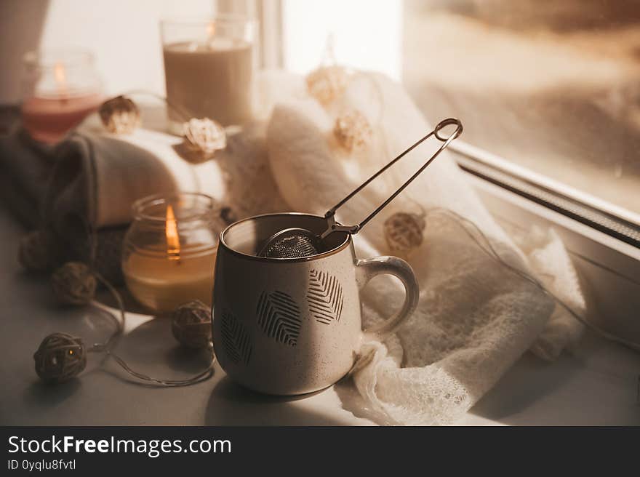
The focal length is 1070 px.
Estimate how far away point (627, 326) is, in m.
0.697
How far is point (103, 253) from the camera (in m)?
0.766
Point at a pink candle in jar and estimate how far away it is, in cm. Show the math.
Position in the image: (59, 95)
Endpoints: (36, 139), (81, 52)
Apparent size = sqrt((81 - 36)^2 + (139 - 52)^2) = 98 px
Physical size ≈ 9.0 cm
Depth = focal length * physical size / apparent size = 1070 * 9.0 / 98 = 98.3 cm
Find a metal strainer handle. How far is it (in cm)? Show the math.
Position in the image: (402, 187)
Endpoints: (322, 237), (459, 121)
Apparent size = sqrt((459 - 322)^2 + (237 - 121)^2) = 180 px
Physical size ≈ 10.6 cm
Depth = focal length * physical size / apparent size = 1070 * 10.6 / 180 = 63.0 cm
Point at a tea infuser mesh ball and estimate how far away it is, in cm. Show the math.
Position in the image: (316, 241)
Endpoints: (259, 256), (461, 126)
Apparent size = sqrt((461 - 259)^2 + (256 - 126)^2) = 240 px
Physical size ≈ 14.0 cm
Depth = focal length * physical size / apparent size = 1070 * 14.0 / 240 = 62.4 cm
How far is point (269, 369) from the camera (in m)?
0.602
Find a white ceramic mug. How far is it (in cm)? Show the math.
Position in the image: (294, 306)
Endpoints: (212, 325), (414, 278)
Apparent size = sqrt((414 - 212)^2 + (325 - 278)^2) = 207 px
Physical size ≈ 11.6 cm
Depth = focal length * physical size / apparent size = 1070 * 11.6 / 207 = 60.0 cm
